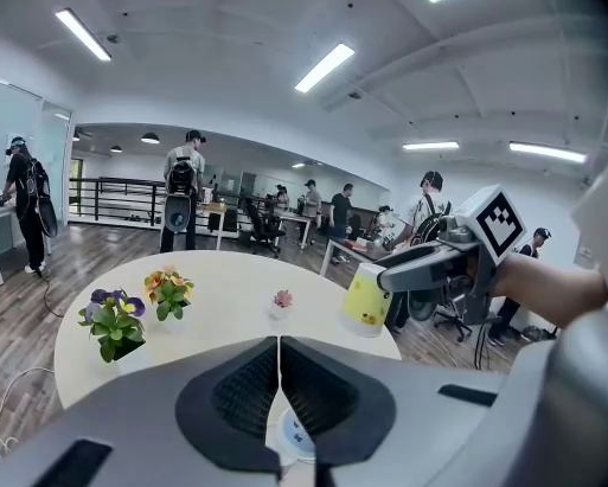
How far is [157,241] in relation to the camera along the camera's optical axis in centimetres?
238.0

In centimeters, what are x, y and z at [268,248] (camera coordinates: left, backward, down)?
(69.8, -346.6, 9.1)

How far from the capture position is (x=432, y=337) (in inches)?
75.04

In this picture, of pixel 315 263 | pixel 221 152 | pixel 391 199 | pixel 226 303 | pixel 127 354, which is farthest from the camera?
pixel 391 199

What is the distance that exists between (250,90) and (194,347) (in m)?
4.106

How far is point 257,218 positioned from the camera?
3.025 metres

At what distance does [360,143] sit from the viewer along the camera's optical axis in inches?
167.83

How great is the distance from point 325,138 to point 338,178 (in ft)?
5.477

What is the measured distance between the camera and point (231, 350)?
8.0cm

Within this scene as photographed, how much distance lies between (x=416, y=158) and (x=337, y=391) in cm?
614.0

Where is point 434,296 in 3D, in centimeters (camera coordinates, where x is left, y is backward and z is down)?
(-19.2, -23.1, 7.5)

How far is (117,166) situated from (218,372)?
5.675 m

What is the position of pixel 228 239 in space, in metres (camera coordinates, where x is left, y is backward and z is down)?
(1.545, -3.437, -0.082)

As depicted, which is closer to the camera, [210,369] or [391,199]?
[210,369]

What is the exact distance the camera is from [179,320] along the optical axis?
31.4cm

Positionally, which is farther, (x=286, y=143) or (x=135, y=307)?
(x=286, y=143)

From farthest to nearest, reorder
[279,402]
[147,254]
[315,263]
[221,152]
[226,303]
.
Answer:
1. [221,152]
2. [315,263]
3. [147,254]
4. [226,303]
5. [279,402]

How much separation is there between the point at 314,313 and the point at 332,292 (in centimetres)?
22.4

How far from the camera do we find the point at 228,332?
0.376 meters

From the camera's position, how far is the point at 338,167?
13.964ft

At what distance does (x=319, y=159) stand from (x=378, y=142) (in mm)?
1928

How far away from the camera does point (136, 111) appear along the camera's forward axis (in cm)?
199.0

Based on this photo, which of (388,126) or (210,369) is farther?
(388,126)
